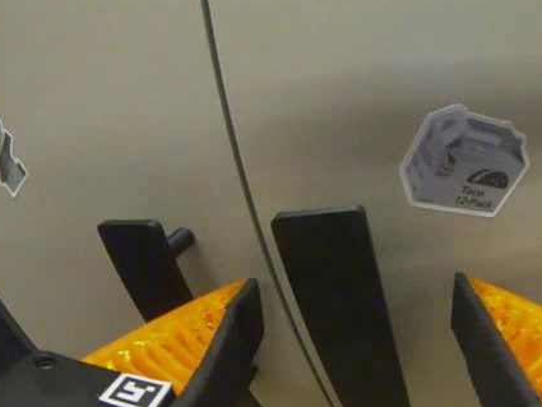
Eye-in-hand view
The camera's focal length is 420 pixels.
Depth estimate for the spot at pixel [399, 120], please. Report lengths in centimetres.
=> Its depth is about 12.7 centimetres.
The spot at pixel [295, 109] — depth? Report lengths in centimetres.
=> Estimated at 13.2 centimetres.
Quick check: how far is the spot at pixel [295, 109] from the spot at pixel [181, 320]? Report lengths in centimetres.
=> They're about 8.9 centimetres apart.
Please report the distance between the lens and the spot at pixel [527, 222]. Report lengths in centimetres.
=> Maybe 13.3 centimetres.
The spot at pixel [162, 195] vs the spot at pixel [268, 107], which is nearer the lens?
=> The closer one is the spot at pixel [268, 107].
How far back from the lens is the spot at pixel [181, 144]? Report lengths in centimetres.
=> Depth: 14.9 centimetres.
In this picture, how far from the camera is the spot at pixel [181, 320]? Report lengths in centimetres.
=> It's about 13.1 centimetres away.
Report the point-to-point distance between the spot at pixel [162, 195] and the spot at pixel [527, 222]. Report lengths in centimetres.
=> approx 14.3 centimetres
